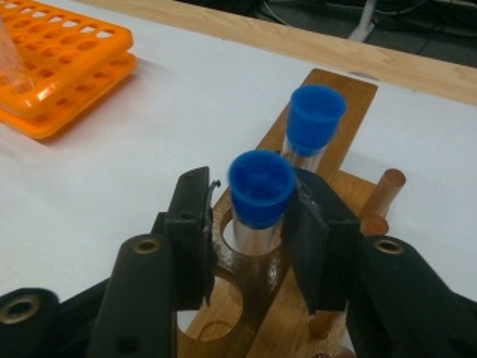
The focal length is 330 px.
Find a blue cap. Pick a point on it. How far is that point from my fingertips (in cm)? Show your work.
Where the fingertips would meet: pixel (241, 197), depth ≈ 11.2 cm
Blue cap: pixel (261, 170), depth ≈ 7.9 cm
Ahead = object depth − fingertip depth = 7.9 − 11.2 = -3.3 cm
Right of the fingertips ≈ 0.2 cm
Down from the fingertips ≈ -0.8 cm
Straight-line distance = √(ahead² + right² + down²) = √((-3.3)² + 0.2² + (-0.8)²) = 3.4 cm
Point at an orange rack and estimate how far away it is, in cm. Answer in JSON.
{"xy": [72, 46], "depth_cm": 27.6}
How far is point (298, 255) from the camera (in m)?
0.084
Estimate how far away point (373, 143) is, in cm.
25.3
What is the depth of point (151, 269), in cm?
6.4
